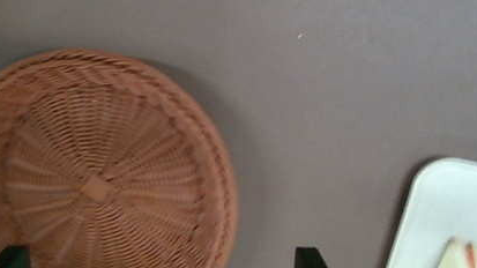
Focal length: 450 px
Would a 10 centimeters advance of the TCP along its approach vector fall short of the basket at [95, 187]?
yes

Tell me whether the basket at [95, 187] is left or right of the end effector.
left

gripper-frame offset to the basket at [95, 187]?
left: 9.5 centimeters / down: 8.1 centimeters / forward: 29.5 centimeters

